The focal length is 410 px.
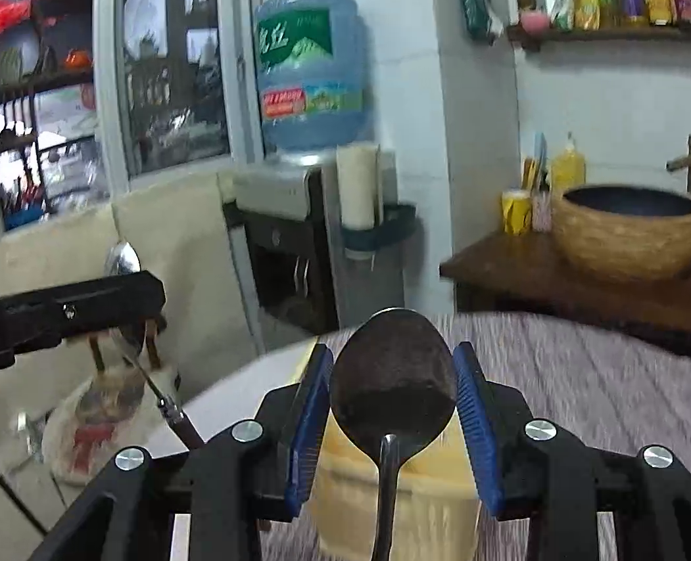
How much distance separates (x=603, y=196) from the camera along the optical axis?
33.36 inches

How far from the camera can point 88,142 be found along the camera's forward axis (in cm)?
88.3

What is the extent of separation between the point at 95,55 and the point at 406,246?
0.955m

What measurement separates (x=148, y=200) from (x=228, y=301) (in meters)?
0.364

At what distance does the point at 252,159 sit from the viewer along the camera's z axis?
1.115 m

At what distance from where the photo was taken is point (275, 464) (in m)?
0.077

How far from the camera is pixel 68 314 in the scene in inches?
4.34

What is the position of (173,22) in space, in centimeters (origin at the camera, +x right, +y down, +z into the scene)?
(-50.0, -69.3, 88.0)

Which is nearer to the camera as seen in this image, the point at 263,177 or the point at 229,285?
the point at 263,177

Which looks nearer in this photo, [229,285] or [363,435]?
[363,435]

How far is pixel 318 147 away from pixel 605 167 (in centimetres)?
78.4

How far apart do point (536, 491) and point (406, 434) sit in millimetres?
52

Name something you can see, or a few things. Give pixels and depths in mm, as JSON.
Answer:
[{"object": "basket", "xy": [423, 517], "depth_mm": 219}, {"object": "darker oval spoon", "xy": [393, 379], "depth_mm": 114}, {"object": "round table", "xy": [620, 405], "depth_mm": 393}]

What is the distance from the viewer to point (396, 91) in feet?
2.935

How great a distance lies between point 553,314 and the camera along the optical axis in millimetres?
738

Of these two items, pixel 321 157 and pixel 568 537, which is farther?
pixel 321 157

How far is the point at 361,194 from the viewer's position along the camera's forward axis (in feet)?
2.671

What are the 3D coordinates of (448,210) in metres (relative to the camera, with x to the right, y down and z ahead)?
(0.241, -0.164, 0.918)
